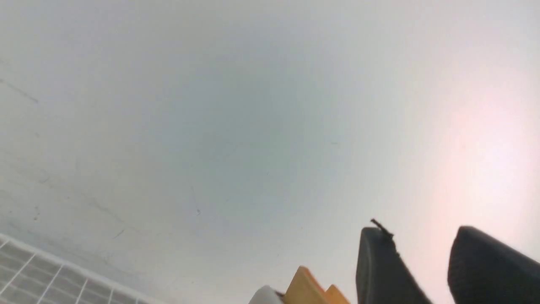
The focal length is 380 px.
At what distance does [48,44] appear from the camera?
46.5cm

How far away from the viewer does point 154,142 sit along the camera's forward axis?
0.537 metres

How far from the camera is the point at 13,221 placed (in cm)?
53.3

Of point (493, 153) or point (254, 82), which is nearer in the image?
point (254, 82)

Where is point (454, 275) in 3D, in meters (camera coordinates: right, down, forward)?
(0.056, 0.036, 0.117)

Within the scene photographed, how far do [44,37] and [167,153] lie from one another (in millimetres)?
206

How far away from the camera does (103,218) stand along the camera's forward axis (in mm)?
561

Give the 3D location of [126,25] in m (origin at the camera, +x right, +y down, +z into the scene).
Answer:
(-0.182, -0.164, 0.477)

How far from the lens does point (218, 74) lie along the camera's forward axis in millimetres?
524

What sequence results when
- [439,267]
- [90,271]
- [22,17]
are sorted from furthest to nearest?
[439,267] > [90,271] > [22,17]

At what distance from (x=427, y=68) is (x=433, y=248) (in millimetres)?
354

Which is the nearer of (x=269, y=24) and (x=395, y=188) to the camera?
(x=269, y=24)

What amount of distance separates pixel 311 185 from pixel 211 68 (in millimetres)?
247

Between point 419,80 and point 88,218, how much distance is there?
54.4 centimetres

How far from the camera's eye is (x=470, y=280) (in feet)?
0.349

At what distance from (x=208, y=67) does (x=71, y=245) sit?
33.1 cm

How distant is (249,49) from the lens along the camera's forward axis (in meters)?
0.522

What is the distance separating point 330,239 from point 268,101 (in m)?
0.279

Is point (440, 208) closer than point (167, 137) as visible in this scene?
No

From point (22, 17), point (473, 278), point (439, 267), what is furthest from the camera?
point (439, 267)

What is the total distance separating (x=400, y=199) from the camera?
2.235 ft

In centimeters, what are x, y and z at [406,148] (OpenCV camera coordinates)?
(22.7, -1.4, 64.5)

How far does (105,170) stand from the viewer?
1.756 ft
